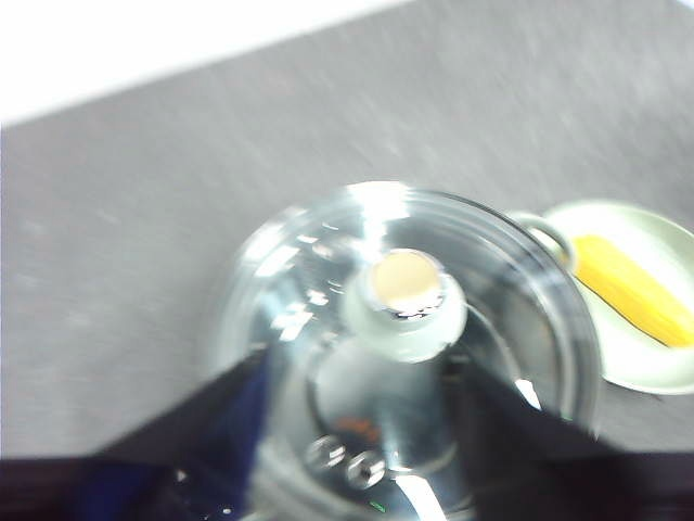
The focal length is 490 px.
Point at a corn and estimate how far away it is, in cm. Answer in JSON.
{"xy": [605, 270], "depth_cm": 45.6}
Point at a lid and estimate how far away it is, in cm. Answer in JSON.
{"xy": [376, 287], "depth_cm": 26.7}
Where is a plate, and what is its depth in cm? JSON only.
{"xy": [637, 363], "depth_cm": 43.2}
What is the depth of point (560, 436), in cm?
6.4
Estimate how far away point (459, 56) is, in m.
0.697
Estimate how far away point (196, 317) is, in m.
0.475
